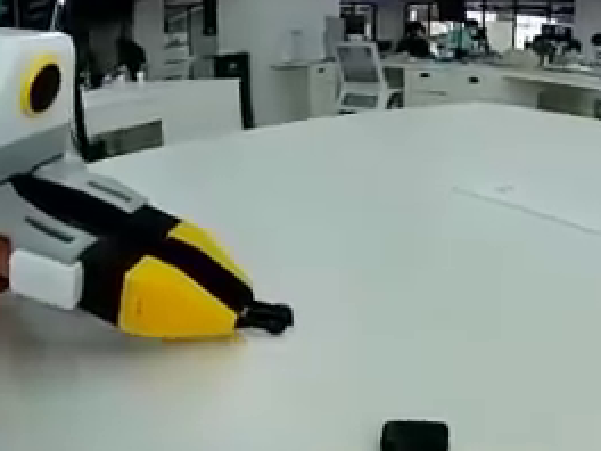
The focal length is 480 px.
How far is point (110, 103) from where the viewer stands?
6.336ft

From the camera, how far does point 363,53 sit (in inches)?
119.67

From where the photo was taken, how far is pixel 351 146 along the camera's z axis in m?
0.536

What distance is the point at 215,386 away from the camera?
0.171m

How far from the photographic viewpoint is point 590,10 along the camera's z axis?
416.4 cm

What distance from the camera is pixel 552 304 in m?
0.196

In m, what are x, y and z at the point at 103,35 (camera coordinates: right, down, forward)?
(-2.606, -2.374, 5.371)

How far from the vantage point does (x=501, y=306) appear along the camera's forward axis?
199mm

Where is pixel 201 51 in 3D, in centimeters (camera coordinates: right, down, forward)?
(-130.4, -213.0, 557.8)

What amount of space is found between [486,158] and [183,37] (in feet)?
19.547

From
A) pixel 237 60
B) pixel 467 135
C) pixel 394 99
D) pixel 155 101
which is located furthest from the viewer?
pixel 237 60

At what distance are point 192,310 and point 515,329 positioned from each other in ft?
0.440

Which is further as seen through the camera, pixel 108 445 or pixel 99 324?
pixel 99 324

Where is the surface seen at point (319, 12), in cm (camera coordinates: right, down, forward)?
(10.6, -218.3, 458.0)

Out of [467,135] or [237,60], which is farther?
[237,60]

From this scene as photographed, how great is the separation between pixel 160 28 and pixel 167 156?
583.3 centimetres

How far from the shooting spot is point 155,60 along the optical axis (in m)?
5.672

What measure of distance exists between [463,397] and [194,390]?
98mm

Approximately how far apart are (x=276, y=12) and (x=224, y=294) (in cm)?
471.3

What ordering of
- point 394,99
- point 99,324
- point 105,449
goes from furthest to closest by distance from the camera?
point 394,99 → point 99,324 → point 105,449

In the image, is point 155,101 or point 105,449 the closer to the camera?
point 105,449

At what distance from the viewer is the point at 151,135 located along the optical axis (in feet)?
6.615

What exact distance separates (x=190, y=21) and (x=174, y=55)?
0.472 meters
